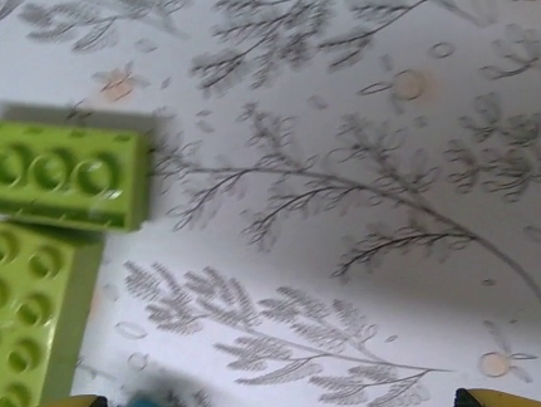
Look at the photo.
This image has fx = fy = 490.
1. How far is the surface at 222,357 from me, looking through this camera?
16 centimetres
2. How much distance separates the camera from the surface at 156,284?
17 centimetres
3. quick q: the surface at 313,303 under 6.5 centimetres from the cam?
no
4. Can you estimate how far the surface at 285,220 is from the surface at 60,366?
9 centimetres
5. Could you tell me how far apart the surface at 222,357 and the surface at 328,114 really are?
9 centimetres
